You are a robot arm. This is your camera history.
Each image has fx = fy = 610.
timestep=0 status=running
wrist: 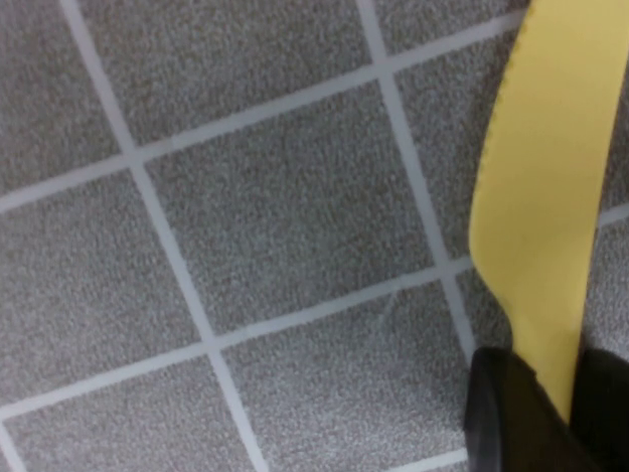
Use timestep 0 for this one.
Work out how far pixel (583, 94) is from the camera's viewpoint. It's roughly 110 mm from the lens.
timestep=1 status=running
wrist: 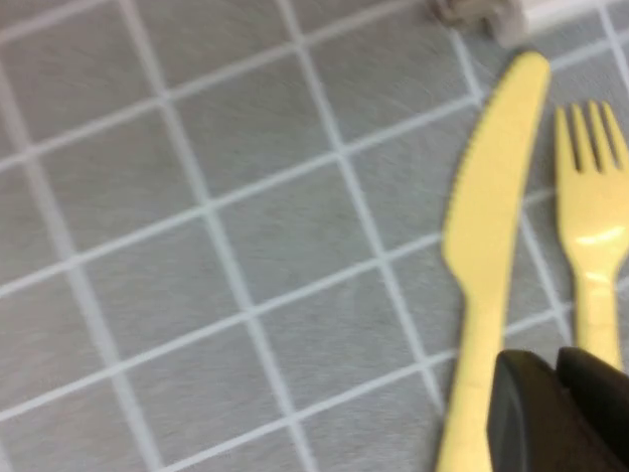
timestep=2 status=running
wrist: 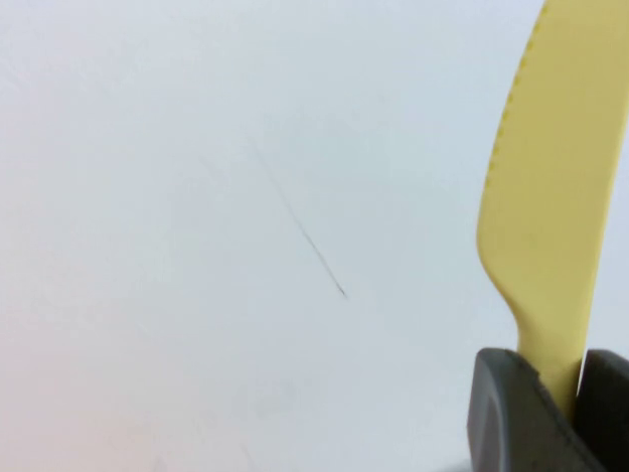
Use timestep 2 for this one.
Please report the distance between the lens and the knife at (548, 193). Approximately 126 mm.
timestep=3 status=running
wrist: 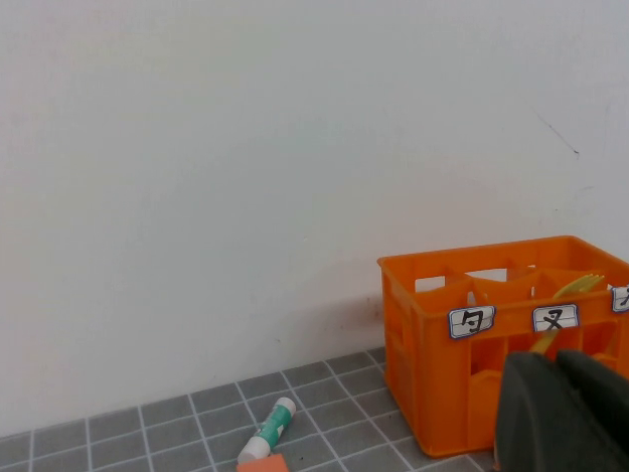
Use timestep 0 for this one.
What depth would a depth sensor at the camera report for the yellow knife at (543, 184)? Roughly 113 mm from the viewpoint.
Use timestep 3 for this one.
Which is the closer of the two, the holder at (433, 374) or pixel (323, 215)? The holder at (433, 374) is closest.
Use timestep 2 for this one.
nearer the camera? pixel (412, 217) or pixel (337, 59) Pixel (337, 59) is nearer the lens.
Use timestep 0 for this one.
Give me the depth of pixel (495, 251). I'd estimate 114 mm.
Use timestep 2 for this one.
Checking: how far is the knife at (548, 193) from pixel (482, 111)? It comes to 323 mm.
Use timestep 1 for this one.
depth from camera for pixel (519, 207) 216 mm or so.
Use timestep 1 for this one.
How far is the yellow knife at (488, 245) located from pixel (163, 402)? Close to 129 mm.
